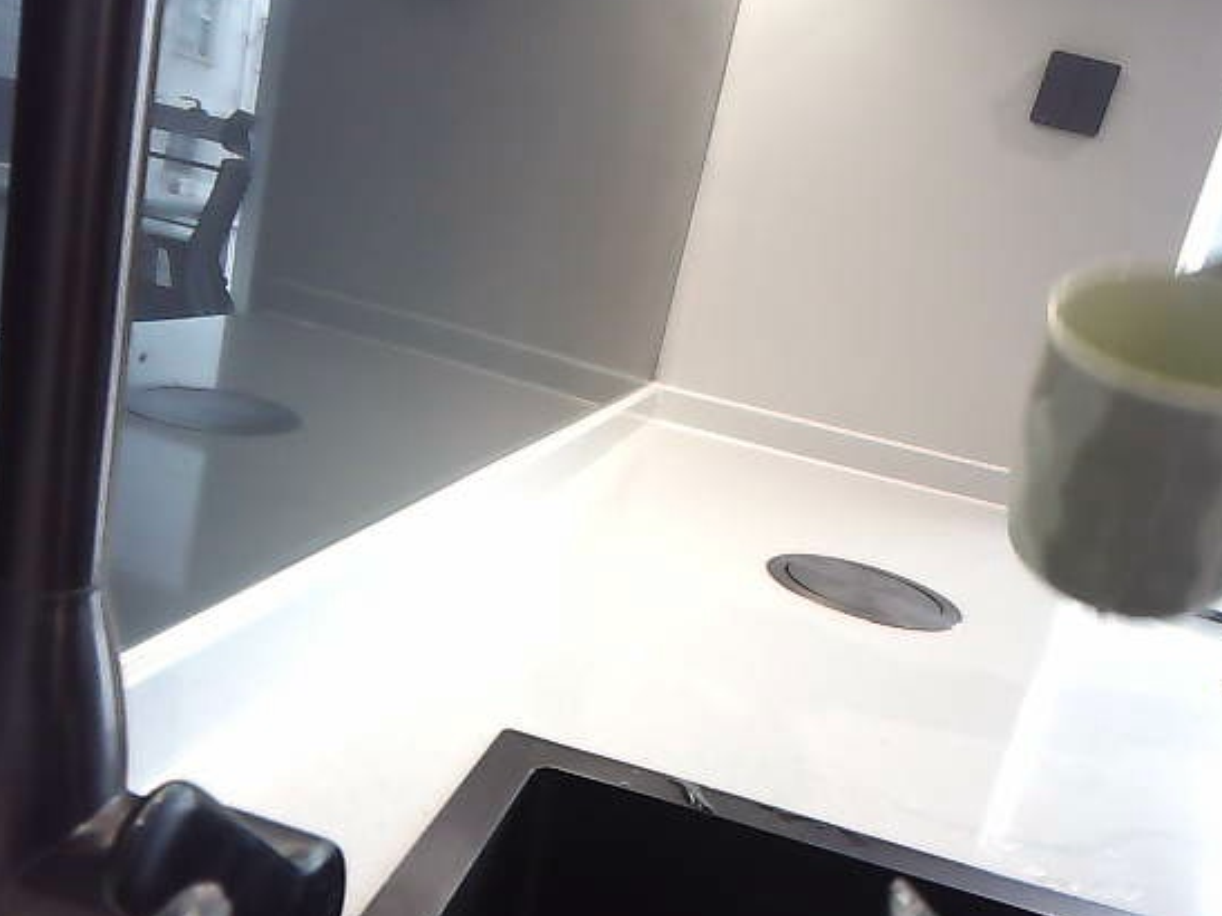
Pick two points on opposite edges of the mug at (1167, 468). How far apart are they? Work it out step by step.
Actual size ≈ 12.3 cm
Opposite edges: (1136, 615), (1209, 272)
Size in pixels = √((1209 - 1136)² + (615 - 272)²) = 351 px
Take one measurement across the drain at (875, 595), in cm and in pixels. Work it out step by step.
Actual size ≈ 16.2 cm
Opposite edges: (772, 561), (956, 622)
Size in pixels = √((956 - 772)² + (622 - 561)²) = 194 px
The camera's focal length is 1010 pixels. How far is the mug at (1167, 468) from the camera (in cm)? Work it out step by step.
Depth = focal length · actual size / size in pixels = 1010 · 12.3 / 351 = 35.4 cm
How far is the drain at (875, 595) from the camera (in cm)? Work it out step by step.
Depth = focal length · actual size / size in pixels = 1010 · 16.2 / 194 = 84.3 cm
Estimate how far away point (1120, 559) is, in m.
0.337
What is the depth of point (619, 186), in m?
0.956
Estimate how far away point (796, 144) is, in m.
1.283
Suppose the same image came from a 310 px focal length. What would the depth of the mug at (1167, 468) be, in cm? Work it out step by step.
Depth = focal length · actual size / size in pixels = 310 · 12.3 / 351 = 10.9 cm
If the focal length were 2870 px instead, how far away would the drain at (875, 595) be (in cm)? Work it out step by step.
Depth = focal length · actual size / size in pixels = 2870 · 16.2 / 194 = 239.7 cm
